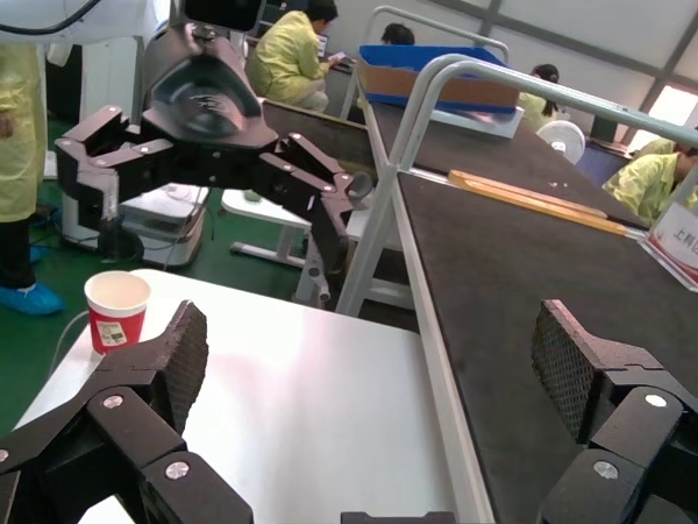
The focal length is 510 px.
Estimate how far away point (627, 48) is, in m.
3.48
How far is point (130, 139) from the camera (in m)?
0.26
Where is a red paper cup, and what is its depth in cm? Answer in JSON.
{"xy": [116, 290], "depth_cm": 64.7}
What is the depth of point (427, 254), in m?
0.68
